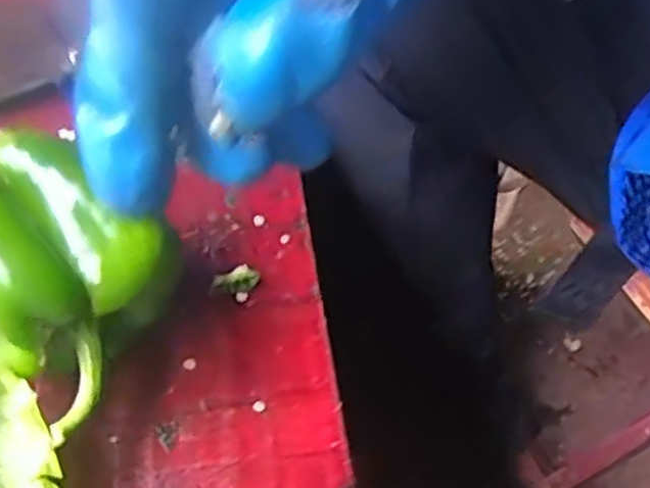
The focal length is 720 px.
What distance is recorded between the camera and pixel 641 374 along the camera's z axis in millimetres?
713

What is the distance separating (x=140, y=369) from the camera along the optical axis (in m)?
0.27

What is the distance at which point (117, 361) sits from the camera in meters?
0.27

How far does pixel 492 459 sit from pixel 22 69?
52.1 cm

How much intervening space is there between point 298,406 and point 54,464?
0.09 m

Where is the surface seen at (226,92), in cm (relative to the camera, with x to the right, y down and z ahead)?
(-2.1, -3.2, 15.3)

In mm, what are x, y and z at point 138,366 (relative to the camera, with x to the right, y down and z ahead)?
(-71, 47, 271)

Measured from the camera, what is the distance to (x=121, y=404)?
0.858ft

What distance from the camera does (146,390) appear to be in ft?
0.88

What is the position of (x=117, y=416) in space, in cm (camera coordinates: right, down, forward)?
(-7.6, 6.3, 25.9)

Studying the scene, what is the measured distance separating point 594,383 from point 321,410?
0.52 metres

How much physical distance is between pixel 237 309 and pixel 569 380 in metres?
0.51

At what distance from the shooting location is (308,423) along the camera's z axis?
10.48 inches

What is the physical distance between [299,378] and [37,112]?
191 millimetres

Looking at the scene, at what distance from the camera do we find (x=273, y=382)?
0.905ft

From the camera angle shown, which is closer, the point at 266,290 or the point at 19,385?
the point at 19,385

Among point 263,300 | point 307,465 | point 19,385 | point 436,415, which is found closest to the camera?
point 19,385

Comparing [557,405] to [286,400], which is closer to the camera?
[286,400]

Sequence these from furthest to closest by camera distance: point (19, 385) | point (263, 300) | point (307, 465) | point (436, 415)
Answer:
point (436, 415), point (263, 300), point (307, 465), point (19, 385)

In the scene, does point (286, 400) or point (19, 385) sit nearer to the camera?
point (19, 385)

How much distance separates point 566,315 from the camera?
17.11 inches

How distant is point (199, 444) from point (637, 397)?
0.57 metres

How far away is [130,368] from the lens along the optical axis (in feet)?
0.89
